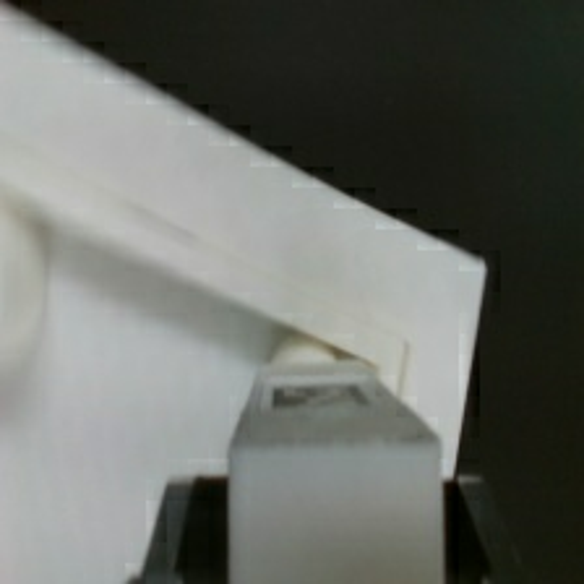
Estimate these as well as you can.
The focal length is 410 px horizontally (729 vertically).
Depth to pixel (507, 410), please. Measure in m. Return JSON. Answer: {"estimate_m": 0.162}
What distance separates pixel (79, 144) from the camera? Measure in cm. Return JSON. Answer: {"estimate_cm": 12.4}
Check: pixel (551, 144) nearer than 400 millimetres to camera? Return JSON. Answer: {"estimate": true}
